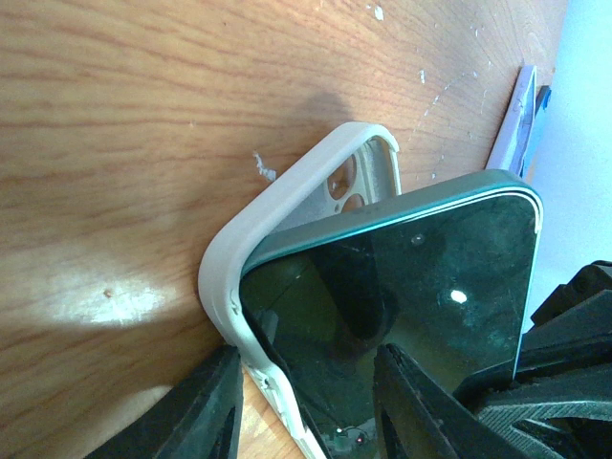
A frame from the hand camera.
- Which direction and how far sideways to align the fingertips with the phone at (422, 272) (cm)? Answer in JSON. Use signs: + is right.
- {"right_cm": 2.7}
- Does pointing the jaws straight at the phone at (422, 272) require an upward or a downward shift in the gripper camera image? Answer in JSON.
- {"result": "up"}
- What's the approach-axis offset to the phone at (422, 272) from the fingertips (cm)? Answer in JSON.
- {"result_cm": 0.6}
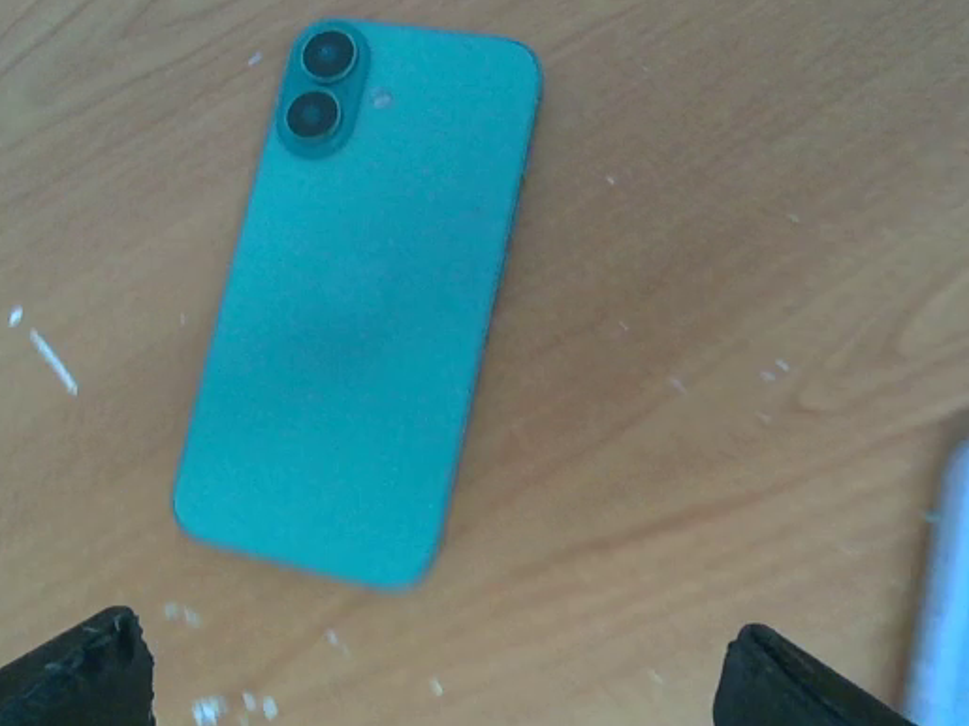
- Which direction and how far sideways to align the fingertips with the teal phone at (326, 431) (cm)? Answer in JSON. Use signs: + is right.
- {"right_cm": -2.8}
- What's the approach-axis offset to the teal phone at (326, 431) from the fingertips (cm)? Answer in JSON.
- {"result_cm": 9.1}
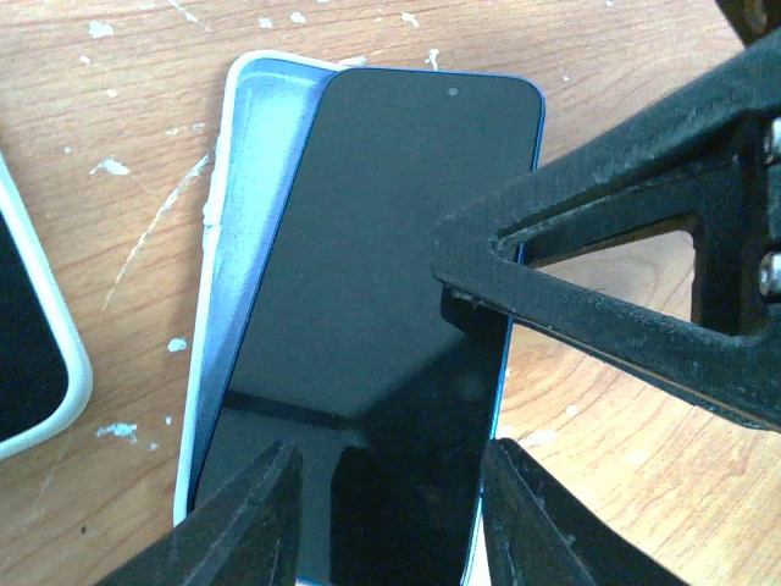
- Which direction and how far sideways to align the fingertips with the phone at (350, 366) (cm)? Answer in JSON. Use signs: + is right.
- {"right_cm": -1.1}
- What's the approach-axis offset to the phone at (350, 366) from the fingertips (cm)? Answer in JSON.
- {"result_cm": 3.1}
